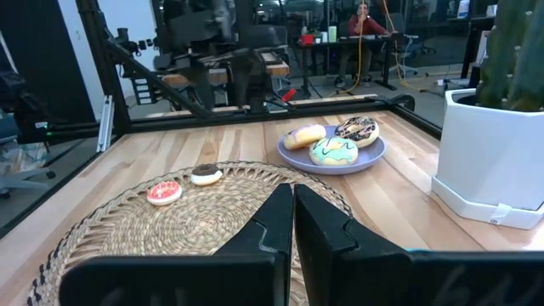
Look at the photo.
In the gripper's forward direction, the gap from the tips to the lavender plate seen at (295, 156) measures 38.4 centimetres.
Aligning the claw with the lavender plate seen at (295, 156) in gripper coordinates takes 3.2 centimetres right and 13.0 centimetres down.
